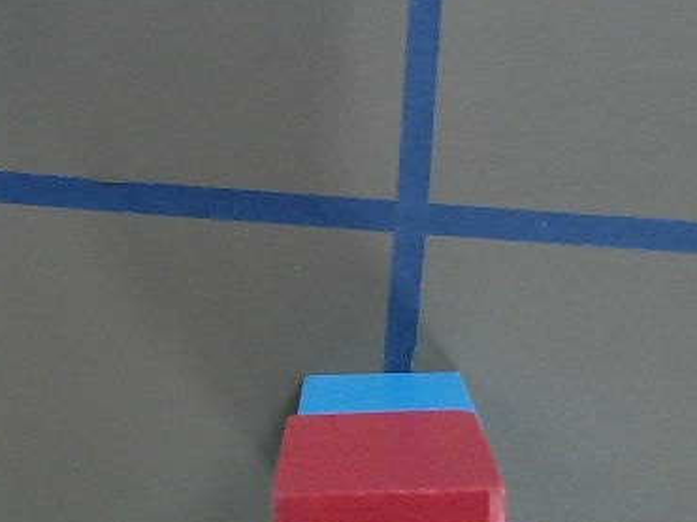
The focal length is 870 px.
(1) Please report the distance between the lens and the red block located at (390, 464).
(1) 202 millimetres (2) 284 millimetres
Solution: (1) 202 millimetres
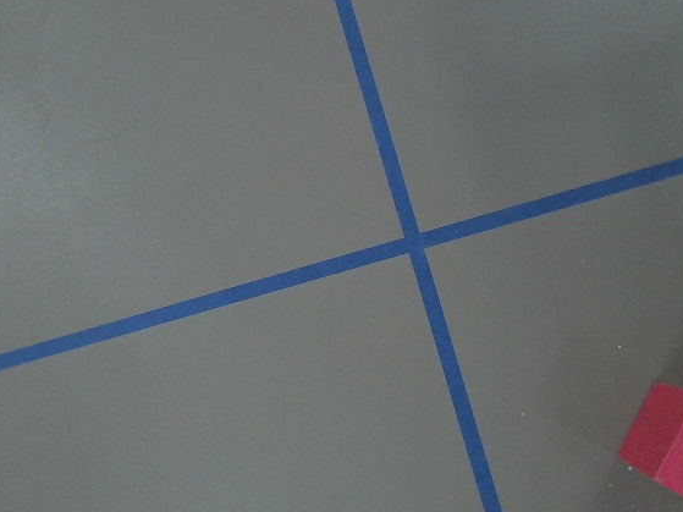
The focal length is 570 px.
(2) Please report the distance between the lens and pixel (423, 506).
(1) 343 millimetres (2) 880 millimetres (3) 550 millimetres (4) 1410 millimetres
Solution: (1) 343 millimetres
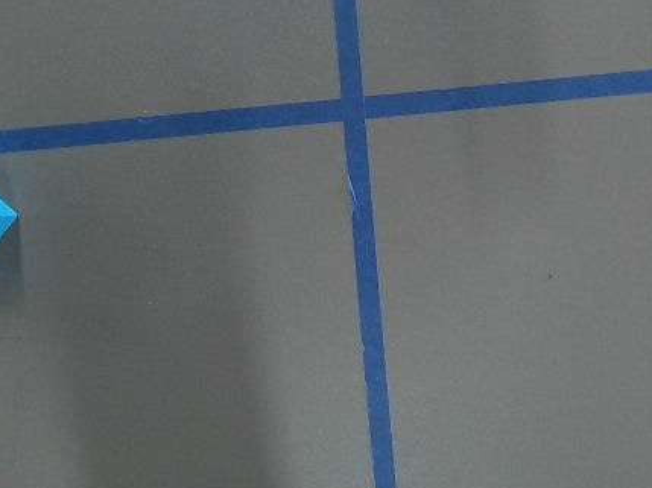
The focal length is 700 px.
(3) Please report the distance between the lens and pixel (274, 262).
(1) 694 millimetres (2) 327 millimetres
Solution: (2) 327 millimetres
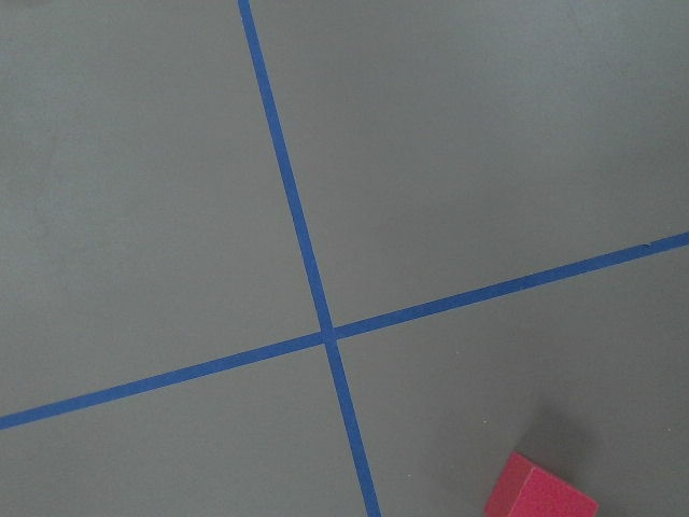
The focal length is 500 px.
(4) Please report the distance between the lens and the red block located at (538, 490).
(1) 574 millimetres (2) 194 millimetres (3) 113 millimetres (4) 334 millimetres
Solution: (4) 334 millimetres
